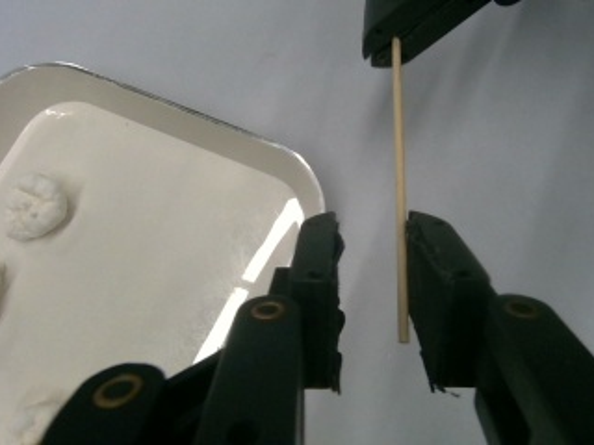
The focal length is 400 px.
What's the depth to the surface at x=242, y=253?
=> 6.4 inches
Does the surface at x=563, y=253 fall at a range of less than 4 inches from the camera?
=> no
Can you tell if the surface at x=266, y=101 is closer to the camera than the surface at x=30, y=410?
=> no
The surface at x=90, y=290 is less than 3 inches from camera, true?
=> no
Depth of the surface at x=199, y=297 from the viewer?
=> 6.3 inches
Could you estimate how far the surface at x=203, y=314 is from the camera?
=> 6.2 inches
